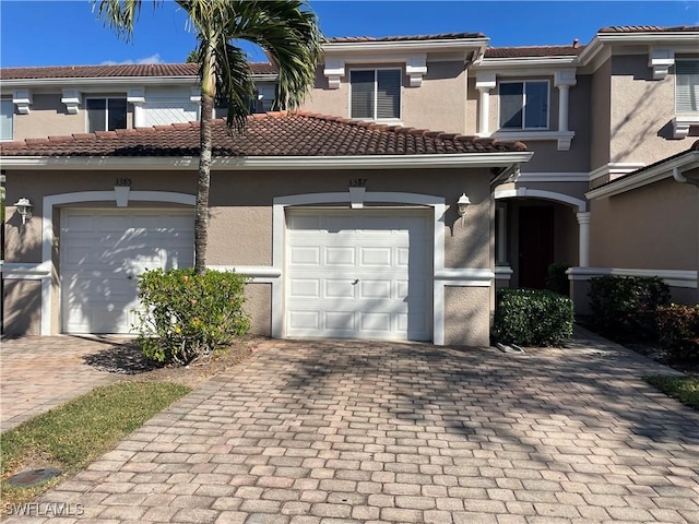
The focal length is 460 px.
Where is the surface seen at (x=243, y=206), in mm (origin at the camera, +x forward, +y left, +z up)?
(8562, 1964, 1017)

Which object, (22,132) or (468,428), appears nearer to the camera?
(468,428)

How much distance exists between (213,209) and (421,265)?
156 inches

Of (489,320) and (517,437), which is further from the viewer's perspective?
(489,320)

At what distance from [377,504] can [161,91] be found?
1465 centimetres

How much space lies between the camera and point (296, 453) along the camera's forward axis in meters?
3.85

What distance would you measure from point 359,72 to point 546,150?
5722mm

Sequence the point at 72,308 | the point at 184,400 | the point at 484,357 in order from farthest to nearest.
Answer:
the point at 72,308 > the point at 484,357 > the point at 184,400

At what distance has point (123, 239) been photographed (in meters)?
8.88

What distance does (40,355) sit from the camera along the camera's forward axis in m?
7.32

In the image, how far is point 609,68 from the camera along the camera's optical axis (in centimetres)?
1210

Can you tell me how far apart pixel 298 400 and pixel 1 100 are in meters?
16.1

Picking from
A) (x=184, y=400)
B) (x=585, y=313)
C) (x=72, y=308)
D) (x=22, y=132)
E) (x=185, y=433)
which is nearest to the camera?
(x=185, y=433)

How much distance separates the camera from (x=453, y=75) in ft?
41.7

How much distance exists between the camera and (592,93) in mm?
13047

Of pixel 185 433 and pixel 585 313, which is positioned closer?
pixel 185 433

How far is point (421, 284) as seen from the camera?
8438 millimetres

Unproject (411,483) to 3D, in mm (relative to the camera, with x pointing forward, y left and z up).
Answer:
(3416, -454, -1627)

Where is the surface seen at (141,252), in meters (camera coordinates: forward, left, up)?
(8.85, 3.97, 0.18)

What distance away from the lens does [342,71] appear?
12.7 meters

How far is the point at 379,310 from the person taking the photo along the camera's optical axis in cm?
853

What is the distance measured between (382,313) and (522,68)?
351 inches

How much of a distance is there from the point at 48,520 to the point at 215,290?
12.4 feet
